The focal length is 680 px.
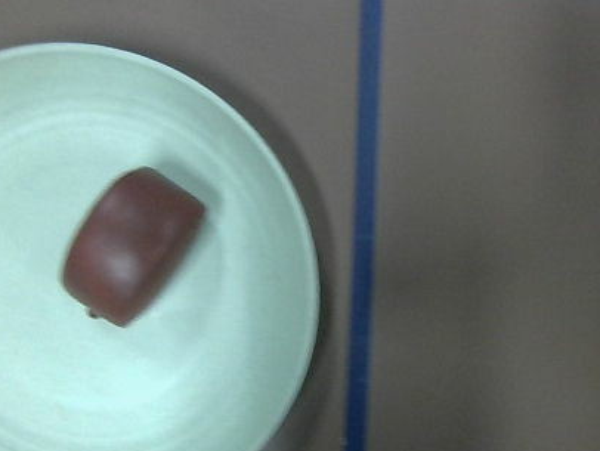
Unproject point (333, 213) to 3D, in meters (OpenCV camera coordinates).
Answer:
(0.015, -0.005, 0.311)

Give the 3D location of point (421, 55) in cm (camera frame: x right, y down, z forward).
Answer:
(5.5, -7.6, 30.6)

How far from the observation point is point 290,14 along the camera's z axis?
0.310 meters

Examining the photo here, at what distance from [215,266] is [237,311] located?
0.022 meters

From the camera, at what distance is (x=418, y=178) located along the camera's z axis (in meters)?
0.307

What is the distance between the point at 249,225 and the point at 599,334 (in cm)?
16.8

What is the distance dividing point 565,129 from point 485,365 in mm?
114

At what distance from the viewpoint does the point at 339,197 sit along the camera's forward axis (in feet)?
1.018

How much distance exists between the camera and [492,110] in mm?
304

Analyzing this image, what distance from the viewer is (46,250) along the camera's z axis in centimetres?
31.7

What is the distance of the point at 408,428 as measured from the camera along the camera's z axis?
1.017 feet

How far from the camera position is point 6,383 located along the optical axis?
31.9 centimetres

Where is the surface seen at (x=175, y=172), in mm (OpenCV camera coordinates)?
(-55, -24, 313)

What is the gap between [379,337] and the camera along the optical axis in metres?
0.310

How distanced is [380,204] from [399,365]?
75mm

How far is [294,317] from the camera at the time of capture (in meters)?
0.296

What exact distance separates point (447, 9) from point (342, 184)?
0.091 meters

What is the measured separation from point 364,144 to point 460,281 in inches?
3.01
